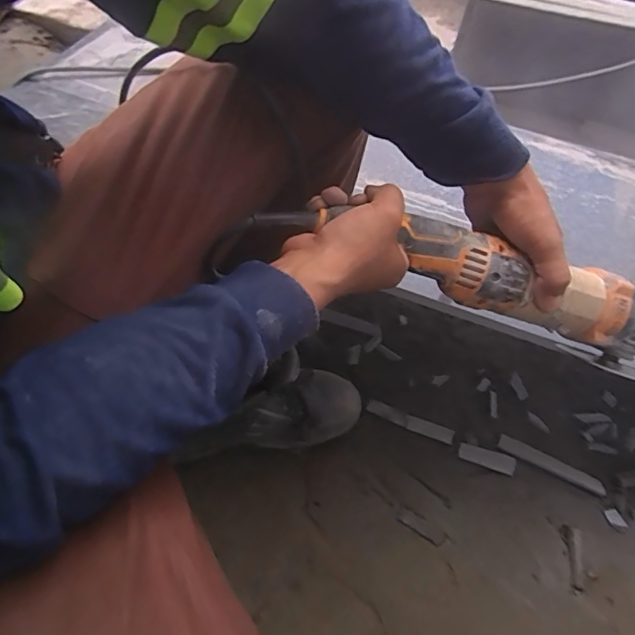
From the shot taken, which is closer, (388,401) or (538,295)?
(538,295)

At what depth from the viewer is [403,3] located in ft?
1.12

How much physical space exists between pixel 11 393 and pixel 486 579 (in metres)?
0.57

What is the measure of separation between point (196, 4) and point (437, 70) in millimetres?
180

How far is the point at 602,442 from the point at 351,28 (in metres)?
0.65

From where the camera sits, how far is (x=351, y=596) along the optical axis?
1.883 feet

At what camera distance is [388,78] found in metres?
0.36

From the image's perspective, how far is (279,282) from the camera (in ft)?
1.06

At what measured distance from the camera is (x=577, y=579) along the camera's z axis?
0.59 metres

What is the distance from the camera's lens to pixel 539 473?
25.57 inches

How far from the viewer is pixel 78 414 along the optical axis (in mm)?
225

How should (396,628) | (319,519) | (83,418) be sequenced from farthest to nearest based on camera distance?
(319,519) → (396,628) → (83,418)

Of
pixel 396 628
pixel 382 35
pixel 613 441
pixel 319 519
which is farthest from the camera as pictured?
pixel 613 441

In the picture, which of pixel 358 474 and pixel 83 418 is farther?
pixel 358 474

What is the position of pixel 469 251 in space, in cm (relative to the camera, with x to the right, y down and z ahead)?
(13.2, -5.7, 41.1)

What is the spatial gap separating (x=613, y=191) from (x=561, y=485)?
426 millimetres

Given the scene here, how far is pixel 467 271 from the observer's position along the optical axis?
410 millimetres

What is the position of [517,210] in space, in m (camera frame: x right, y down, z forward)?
(0.173, -0.093, 0.408)

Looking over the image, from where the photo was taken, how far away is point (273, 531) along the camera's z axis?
2.029 feet

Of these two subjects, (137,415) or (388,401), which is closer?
(137,415)

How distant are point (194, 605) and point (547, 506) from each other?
559 mm

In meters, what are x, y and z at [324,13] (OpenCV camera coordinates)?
(0.005, -0.212, 0.328)

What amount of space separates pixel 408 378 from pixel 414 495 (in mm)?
170
